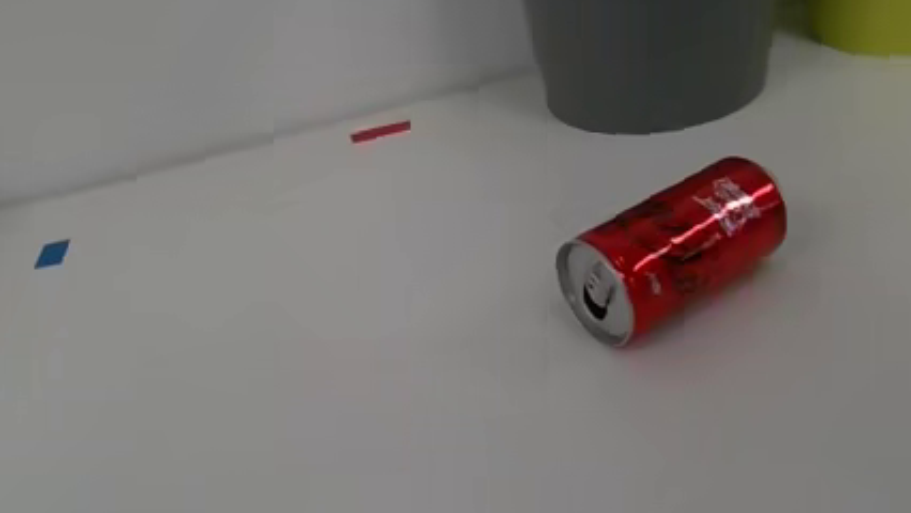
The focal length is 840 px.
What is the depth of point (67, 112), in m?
0.62
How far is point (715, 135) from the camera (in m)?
0.54
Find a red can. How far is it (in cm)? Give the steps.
Location: (625, 278)
Endpoints: (574, 307), (776, 187)
Size in the image = √((776 - 574)² + (307 - 187)²) = 235 px
True size ≈ 10.9 cm
Distance from the camera = focal length × true size / size in the image = 840 × 10.9 / 235 = 39.0 cm
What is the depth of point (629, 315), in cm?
36.4
